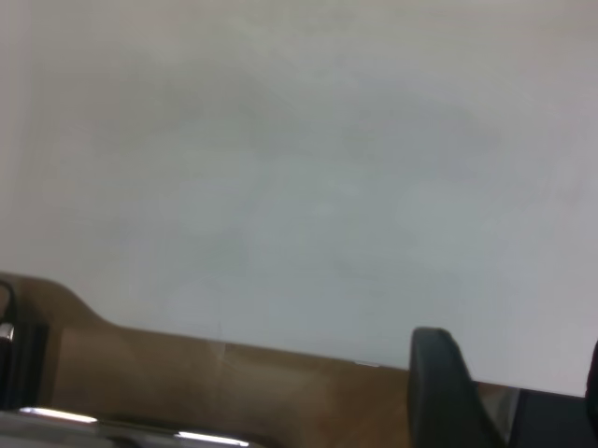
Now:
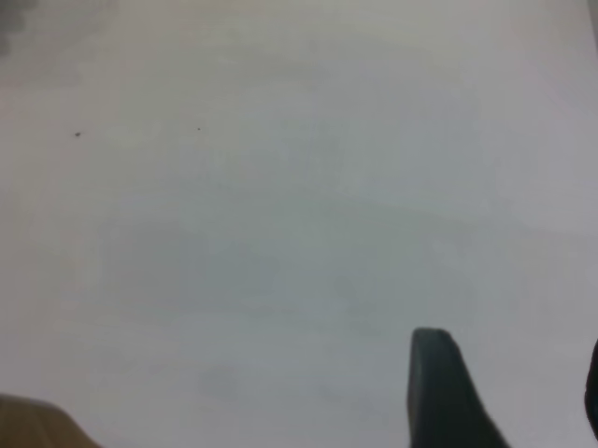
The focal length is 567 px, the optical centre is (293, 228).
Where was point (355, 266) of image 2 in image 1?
[374, 123]
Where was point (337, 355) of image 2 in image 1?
[352, 224]
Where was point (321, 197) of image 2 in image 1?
[336, 38]
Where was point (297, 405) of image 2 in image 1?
[309, 277]
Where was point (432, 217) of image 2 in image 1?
[465, 60]
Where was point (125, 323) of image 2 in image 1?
[122, 192]
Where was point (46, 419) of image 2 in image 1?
[50, 294]
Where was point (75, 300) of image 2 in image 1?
[64, 167]
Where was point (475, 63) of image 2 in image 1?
out of view
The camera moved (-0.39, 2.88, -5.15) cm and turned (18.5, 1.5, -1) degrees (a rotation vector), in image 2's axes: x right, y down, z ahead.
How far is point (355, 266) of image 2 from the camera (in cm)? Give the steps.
Same point in image 1: (374, 123)
Lens distortion: small
Without the rotation = (374, 123) rotated by (-18.5, -1.5, 1) degrees = (358, 309)
Parallax in y = 309 - 266 = 43 px
Pixels from centre = 309 - 228 = 81 px
Depth = (focal length * move down - pixels from centre * move ahead) / parallax = (567 * 2.88 - 81 * (-5.15)) / 43 = (1632.96 - (-417.15)) / 43 = 2050.11 / 43 = 47.7 cm
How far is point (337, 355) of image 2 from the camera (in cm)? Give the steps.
Same point in image 1: (352, 224)
Lens distortion: small
Without the rotation = (352, 224) rotated by (-18.5, -1.5, 1) degrees = (338, 414)
Parallax in y = 414 - 355 = 59 px
Pixels from centre = 414 - 228 = 186 px
Depth = (focal length * move down - pixels from centre * move ahead) / parallax = (567 * 2.88 - 186 * (-5.15)) / 59 = (1632.96 - (-957.9)) / 59 = 2590.86 / 59 = 43.9 cm
